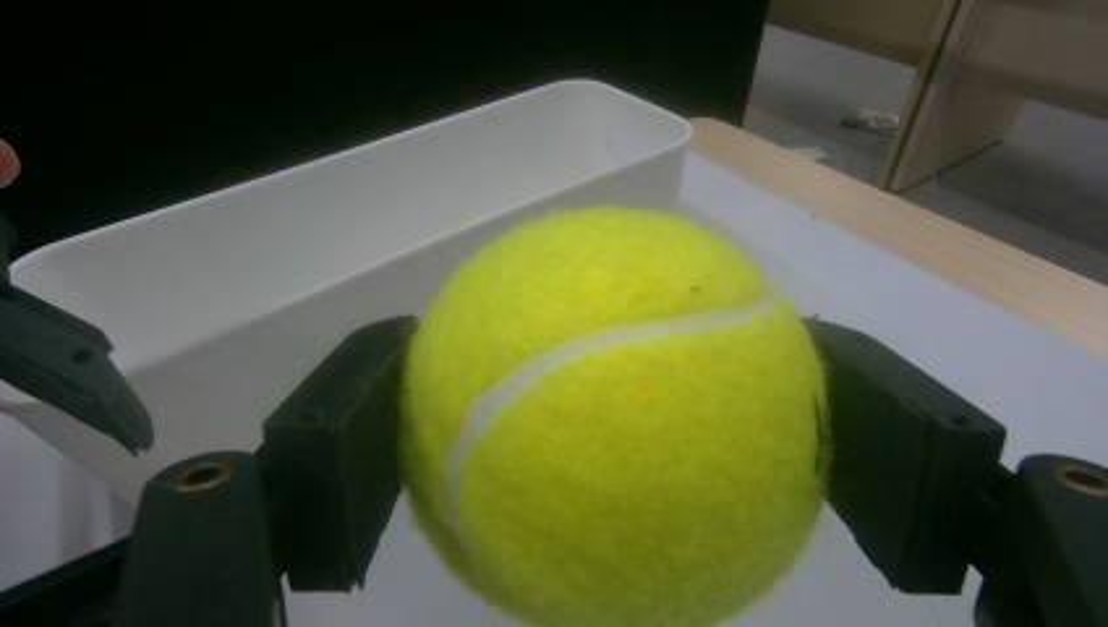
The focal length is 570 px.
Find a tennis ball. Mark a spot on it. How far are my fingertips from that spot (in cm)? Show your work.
Where the fingertips would meet: pixel (597, 346), depth ≈ 11.2 cm
Tennis ball: pixel (612, 463), depth ≈ 6.9 cm
Ahead = object depth - fingertip depth = 6.9 - 11.2 = -4.3 cm
Right of the fingertips ≈ -0.2 cm
Down from the fingertips ≈ 1.2 cm
Distance = √(ahead² + right² + down²) = √((-4.3)² + (-0.2)² + 1.2²) = 4.5 cm
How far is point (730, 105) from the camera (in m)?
1.354
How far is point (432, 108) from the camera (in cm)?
116.7
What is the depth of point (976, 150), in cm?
175.4
